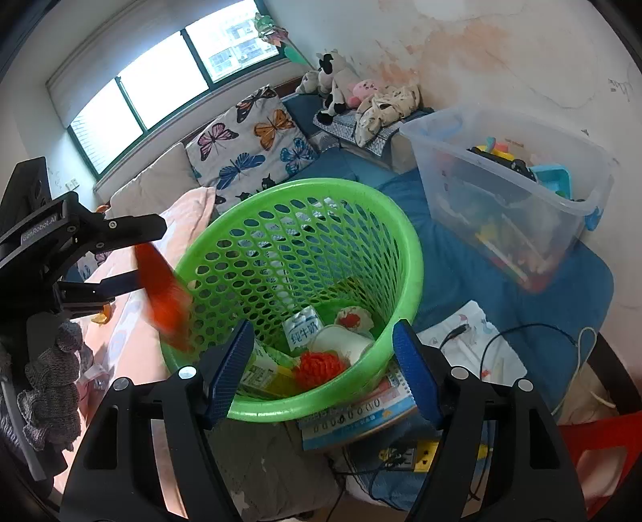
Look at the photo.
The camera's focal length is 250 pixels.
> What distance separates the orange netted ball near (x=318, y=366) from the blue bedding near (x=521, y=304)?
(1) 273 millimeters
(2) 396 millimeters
(2)
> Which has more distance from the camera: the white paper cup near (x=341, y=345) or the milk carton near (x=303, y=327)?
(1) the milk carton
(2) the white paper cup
(1)
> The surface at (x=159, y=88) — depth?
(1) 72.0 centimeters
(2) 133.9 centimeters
(2)
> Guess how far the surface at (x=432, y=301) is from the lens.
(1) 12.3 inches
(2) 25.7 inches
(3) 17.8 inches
(3)
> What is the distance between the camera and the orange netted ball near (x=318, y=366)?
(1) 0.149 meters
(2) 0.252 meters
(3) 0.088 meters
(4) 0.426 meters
(2)
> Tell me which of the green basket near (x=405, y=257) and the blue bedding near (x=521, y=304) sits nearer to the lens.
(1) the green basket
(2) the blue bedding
(1)
